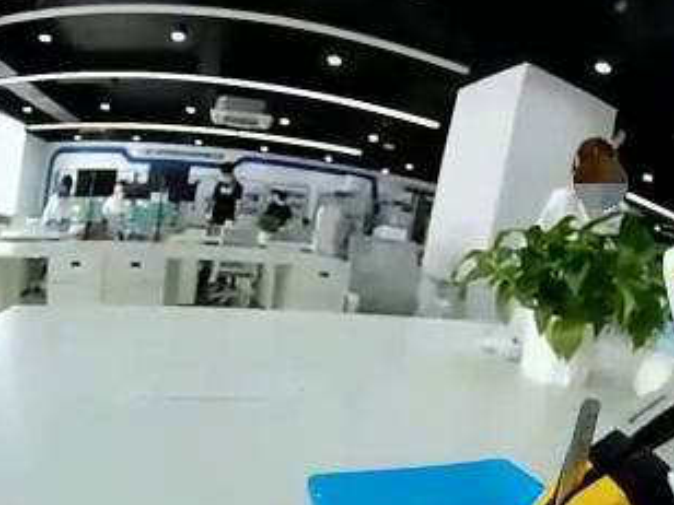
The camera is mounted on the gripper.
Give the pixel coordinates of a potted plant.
[578, 276]
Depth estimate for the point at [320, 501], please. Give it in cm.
25.8
